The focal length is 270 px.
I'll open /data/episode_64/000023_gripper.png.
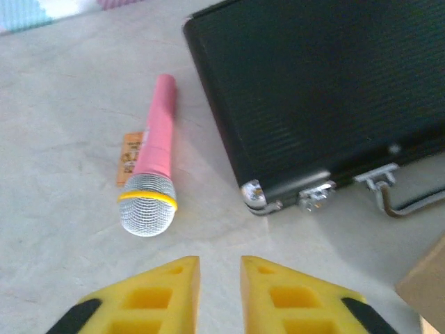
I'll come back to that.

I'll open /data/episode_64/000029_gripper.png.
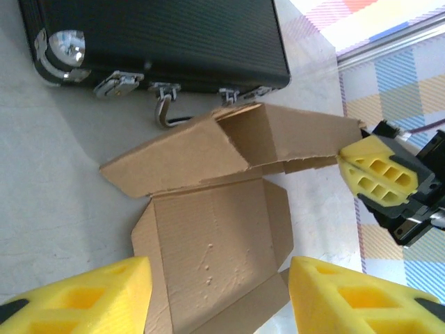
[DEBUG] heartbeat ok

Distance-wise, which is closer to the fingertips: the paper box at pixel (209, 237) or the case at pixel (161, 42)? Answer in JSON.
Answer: {"estimate": "case"}
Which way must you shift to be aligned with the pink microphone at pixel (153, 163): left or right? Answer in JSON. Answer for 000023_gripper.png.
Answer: {"estimate": "left"}
